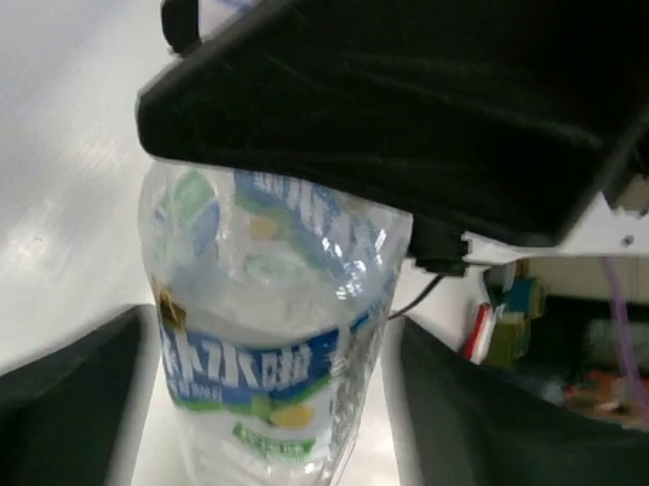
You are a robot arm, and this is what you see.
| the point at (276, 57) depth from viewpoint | 8.6 cm. |
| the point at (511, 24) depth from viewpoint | 8.3 cm. |
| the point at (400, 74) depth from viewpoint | 8.7 cm. |
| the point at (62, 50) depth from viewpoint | 31.5 cm. |
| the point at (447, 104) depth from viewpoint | 8.9 cm. |
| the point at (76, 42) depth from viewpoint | 32.3 cm. |
